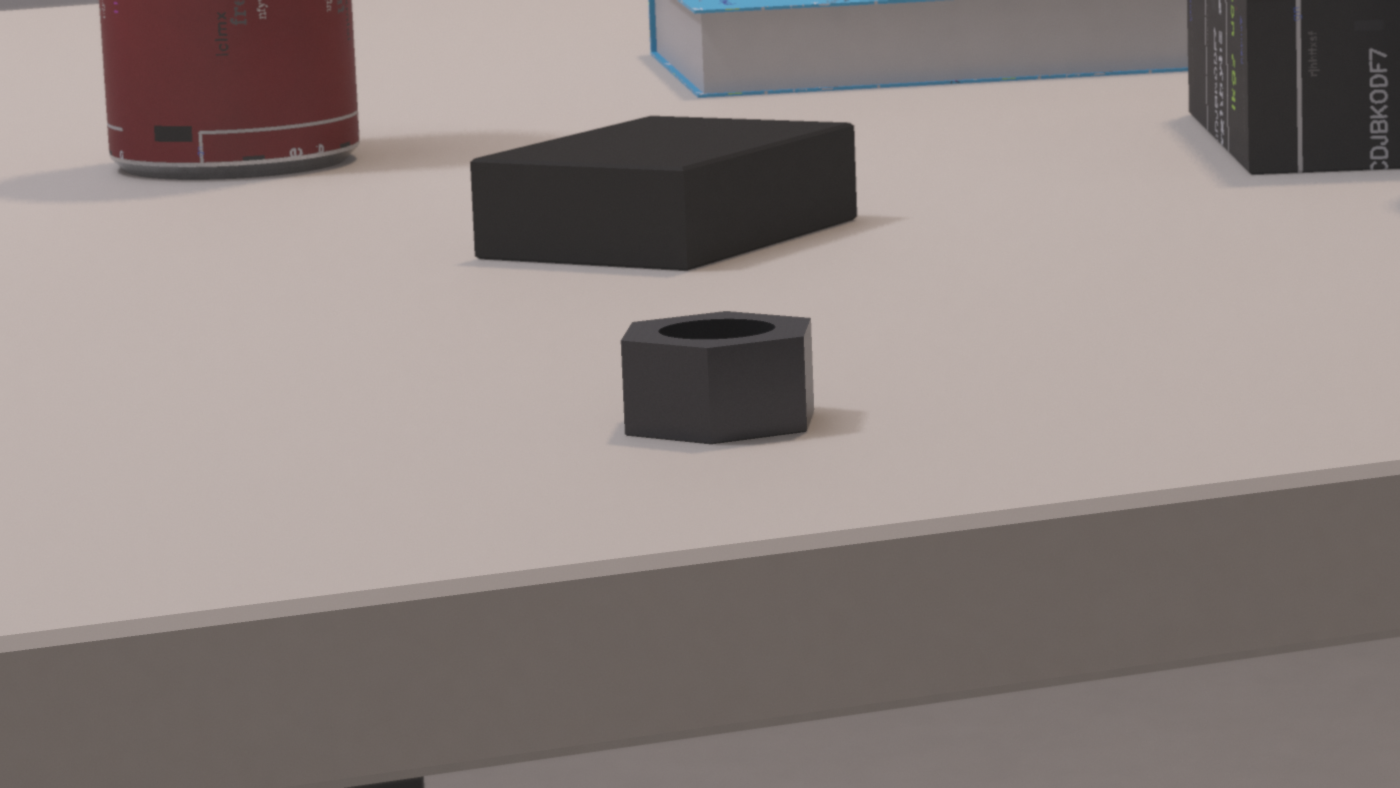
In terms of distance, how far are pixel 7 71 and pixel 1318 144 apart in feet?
1.679

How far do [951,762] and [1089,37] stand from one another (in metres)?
2.321

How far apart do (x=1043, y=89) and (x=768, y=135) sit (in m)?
0.268

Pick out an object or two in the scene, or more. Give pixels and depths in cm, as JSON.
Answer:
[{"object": "nut", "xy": [717, 377], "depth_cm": 72.3}]

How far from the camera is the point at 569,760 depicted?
356.3 cm

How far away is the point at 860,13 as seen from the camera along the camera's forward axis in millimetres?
1219

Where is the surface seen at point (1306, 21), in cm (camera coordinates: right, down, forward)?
(14.6, -9.0, 101.1)

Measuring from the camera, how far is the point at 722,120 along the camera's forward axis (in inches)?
38.61

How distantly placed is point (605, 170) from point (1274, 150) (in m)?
0.190

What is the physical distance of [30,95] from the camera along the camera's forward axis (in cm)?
129.2

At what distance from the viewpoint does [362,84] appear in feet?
4.217

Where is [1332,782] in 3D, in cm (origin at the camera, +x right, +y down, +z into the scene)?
(51.4, 31.5, 340.9)

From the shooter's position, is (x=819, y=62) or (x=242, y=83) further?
(x=819, y=62)

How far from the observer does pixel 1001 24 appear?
4.019 ft

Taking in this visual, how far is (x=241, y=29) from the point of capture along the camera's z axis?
1.074m

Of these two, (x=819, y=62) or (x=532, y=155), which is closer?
(x=532, y=155)

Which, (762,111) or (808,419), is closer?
(808,419)

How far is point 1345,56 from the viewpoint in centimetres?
101.2
